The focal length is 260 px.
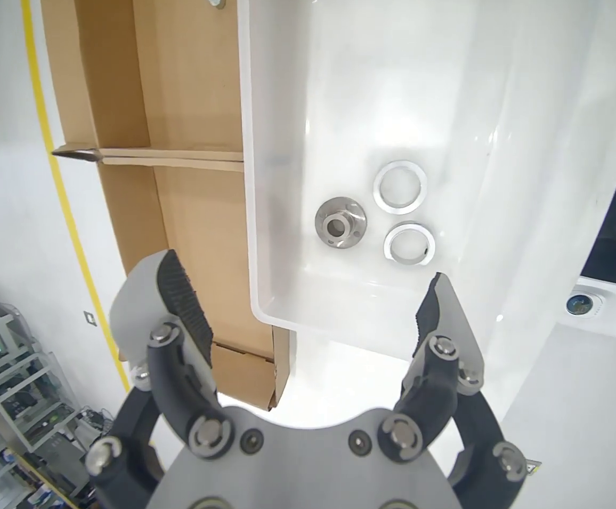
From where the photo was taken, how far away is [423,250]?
262mm

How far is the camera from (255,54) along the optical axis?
17.0 cm

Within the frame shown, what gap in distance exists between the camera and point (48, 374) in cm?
272.0

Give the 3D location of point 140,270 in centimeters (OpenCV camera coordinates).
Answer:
(-6.2, 0.6, 9.3)

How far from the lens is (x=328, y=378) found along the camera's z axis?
370 millimetres

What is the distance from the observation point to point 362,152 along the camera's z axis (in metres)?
0.249

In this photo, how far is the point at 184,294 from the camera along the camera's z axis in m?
0.103

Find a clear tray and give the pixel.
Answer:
(247, 138)

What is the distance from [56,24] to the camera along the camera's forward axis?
0.353m

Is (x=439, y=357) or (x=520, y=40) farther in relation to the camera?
(x=520, y=40)

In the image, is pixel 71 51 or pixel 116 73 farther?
pixel 71 51

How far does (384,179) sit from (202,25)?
246 millimetres

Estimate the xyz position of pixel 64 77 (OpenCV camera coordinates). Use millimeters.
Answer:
(-397, -289, 383)

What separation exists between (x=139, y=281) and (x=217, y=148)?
9.94 inches

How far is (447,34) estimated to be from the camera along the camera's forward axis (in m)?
0.197

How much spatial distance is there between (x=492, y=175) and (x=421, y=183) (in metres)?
0.060

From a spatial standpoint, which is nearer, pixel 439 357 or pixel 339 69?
pixel 439 357

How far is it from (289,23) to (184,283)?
233 millimetres
